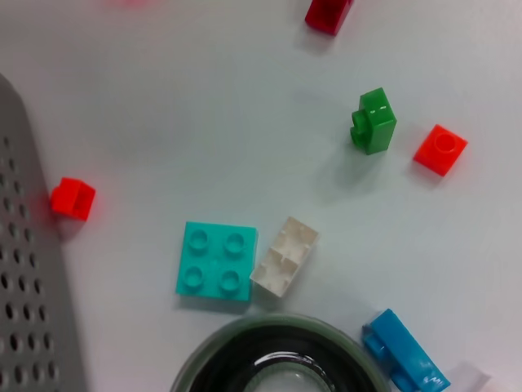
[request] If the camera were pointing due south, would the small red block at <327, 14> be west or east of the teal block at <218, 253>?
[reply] west
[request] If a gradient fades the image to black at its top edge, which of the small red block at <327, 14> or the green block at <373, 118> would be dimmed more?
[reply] the small red block
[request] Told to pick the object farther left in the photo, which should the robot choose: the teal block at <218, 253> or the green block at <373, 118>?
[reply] the teal block
